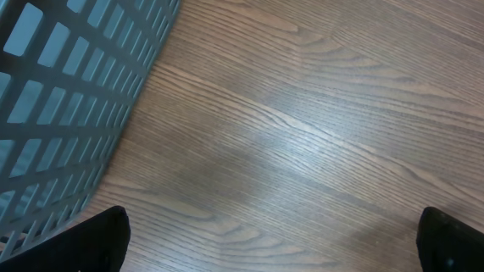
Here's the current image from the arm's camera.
In the end effector's own frame, reaching the grey basket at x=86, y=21 takes a move of 0.119 metres left, 0.055 metres up and 0.118 metres forward.
